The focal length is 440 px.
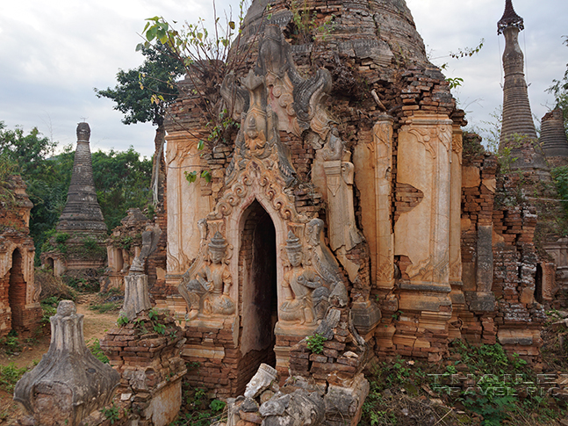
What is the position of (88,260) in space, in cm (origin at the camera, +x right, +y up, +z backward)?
(-1032, -250, -2354)

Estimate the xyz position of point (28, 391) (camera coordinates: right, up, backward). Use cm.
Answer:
(-273, -190, -478)

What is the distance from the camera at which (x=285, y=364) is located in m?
6.62

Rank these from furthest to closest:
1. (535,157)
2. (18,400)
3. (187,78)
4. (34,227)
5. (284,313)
(34,227) > (535,157) > (187,78) > (284,313) > (18,400)

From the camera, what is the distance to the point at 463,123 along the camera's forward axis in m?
8.33

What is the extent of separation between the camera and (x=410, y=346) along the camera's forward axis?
23.9ft

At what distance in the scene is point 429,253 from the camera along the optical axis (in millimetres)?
7455

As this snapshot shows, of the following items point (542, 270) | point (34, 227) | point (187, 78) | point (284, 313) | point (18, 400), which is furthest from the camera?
point (34, 227)

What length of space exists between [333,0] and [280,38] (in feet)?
7.34

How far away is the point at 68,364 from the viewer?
4.90m

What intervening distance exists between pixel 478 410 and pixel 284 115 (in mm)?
5446

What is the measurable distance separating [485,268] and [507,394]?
2.33 metres

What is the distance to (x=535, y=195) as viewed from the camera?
1646 cm

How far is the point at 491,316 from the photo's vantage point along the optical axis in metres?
8.14

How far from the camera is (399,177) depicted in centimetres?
771

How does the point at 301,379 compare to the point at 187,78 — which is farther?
the point at 187,78

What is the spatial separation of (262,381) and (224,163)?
4213mm

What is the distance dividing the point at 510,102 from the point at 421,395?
649 inches

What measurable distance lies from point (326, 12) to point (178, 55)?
3.06m

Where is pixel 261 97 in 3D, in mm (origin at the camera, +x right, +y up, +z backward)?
(-385, 1945, -7510)

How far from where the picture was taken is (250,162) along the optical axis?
6977mm

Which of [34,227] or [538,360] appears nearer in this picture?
[538,360]
